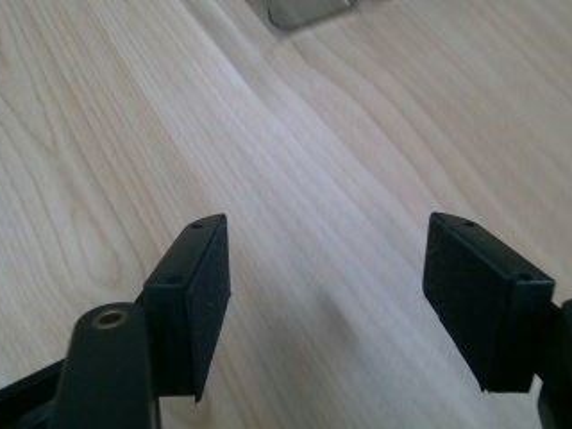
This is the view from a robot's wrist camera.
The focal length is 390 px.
- Quick one: depth of the surface at column 481, row 40? Use metres. Digits only.
= 0.200
- Now find how far the surface at column 481, row 40 is from the surface at column 479, row 242. Use metres. Digits only.
= 0.165
- Estimate the true distance between the surface at column 438, row 353 and the surface at column 286, row 265. Use metres. Digits only.
= 0.062
- What's the camera depth reading for the surface at column 479, row 242? Use metres. Digits only.
= 0.081
- Estimate depth: the surface at column 331, row 265. Use metres. Digits only.
= 0.140
- Check whether the distance from the camera to the surface at column 438, row 353 exceeds 0.28 m. Reply YES or NO.
= NO
- Give the depth of the surface at column 286, row 265 relative to the camera. Use metres. Digits only.
= 0.137
